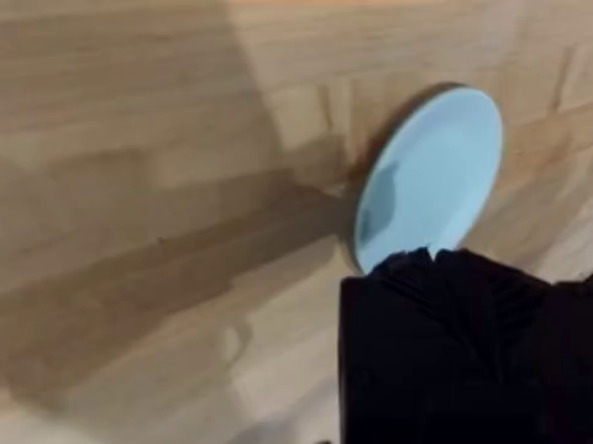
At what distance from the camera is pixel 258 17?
0.472 ft

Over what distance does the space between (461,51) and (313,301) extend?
14.3 centimetres

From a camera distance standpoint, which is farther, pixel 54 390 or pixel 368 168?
pixel 368 168

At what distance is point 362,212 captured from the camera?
0.21 meters

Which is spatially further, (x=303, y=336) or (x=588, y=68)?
(x=588, y=68)

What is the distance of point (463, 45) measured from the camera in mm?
210

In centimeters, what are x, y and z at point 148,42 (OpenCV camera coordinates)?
(-4.1, -5.0, 12.8)

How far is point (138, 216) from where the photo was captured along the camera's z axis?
15.0cm

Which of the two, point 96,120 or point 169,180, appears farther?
point 169,180

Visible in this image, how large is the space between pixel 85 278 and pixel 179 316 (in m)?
0.04

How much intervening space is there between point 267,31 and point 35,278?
104mm

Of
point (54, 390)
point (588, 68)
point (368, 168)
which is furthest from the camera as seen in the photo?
point (588, 68)

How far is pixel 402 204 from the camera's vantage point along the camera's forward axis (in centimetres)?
23.1

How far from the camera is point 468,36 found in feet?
0.68

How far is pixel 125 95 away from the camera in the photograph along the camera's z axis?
5.16 inches

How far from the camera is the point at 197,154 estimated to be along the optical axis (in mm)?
153

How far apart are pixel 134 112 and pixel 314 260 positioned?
11.1 cm

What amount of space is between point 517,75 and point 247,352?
0.693 feet

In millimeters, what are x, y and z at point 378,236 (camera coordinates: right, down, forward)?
(42, 7, 229)

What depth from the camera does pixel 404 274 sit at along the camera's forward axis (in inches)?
6.67

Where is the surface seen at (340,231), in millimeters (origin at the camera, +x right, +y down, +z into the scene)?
(22, 5, 218)

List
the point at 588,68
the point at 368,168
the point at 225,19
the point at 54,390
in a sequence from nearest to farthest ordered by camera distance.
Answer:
1. the point at 225,19
2. the point at 54,390
3. the point at 368,168
4. the point at 588,68

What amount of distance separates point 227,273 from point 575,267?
516 millimetres
